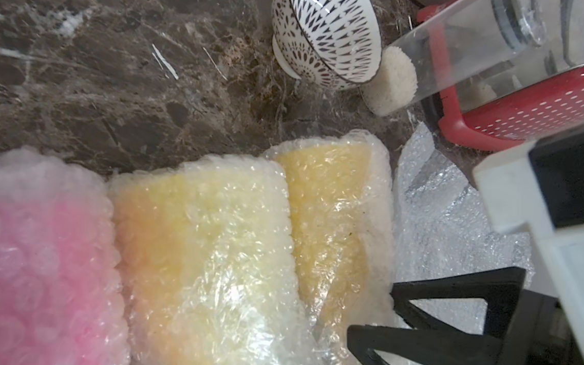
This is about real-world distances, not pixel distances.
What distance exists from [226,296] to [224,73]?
18.8cm

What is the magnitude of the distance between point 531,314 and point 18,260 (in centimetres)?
21.0

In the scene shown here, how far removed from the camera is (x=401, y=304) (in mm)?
228

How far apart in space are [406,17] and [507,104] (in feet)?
0.595

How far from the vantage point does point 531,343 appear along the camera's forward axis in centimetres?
15.1

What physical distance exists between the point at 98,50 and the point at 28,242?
155 millimetres

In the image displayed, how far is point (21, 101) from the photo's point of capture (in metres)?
0.179

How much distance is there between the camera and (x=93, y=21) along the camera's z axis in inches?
8.53

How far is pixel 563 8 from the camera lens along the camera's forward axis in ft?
1.354

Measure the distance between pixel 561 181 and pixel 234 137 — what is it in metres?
0.201

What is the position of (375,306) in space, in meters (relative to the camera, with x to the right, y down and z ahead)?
(0.051, 0.073, 0.215)

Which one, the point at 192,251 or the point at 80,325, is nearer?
the point at 80,325

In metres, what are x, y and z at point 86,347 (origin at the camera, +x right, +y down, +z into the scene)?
(-0.069, 0.051, 0.106)

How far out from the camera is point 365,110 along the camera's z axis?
0.404 m

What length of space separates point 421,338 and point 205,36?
24.4 cm

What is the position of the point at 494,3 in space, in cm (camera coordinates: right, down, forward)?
(16.3, -13.5, 30.8)

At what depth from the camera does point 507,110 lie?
0.450 metres

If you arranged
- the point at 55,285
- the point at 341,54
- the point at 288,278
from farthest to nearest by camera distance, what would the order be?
1. the point at 341,54
2. the point at 288,278
3. the point at 55,285

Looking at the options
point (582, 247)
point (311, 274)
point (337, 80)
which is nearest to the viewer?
point (582, 247)

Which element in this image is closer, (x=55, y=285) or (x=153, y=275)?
(x=55, y=285)

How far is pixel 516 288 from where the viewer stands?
0.634 ft

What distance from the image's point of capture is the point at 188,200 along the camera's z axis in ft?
0.452

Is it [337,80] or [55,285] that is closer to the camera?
[55,285]
